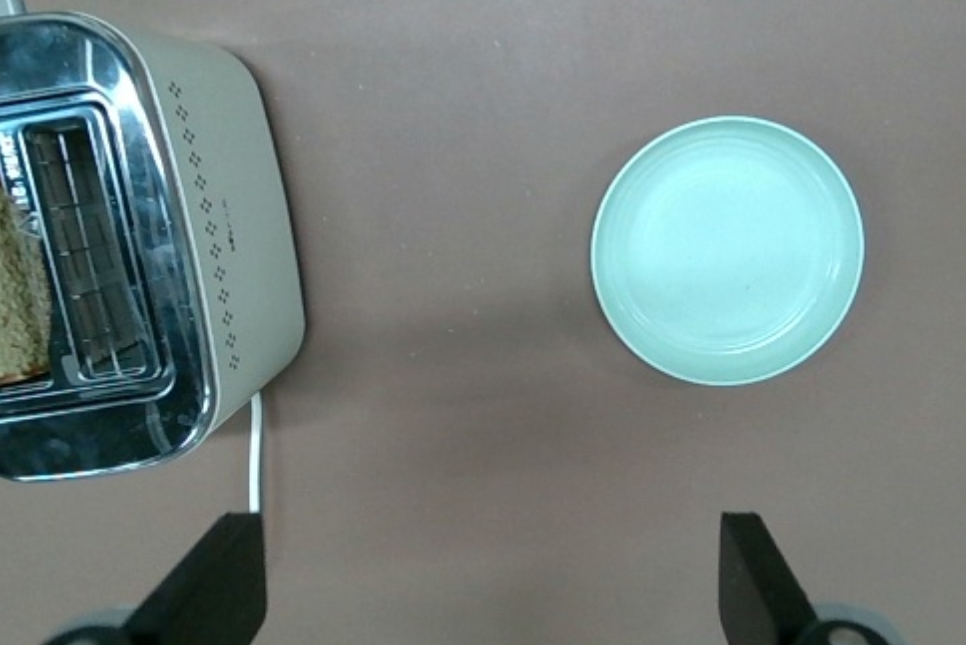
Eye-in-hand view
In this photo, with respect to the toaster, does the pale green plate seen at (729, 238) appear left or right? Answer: right
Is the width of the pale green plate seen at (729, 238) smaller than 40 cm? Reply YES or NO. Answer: YES
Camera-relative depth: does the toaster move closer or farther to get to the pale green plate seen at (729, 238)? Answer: farther
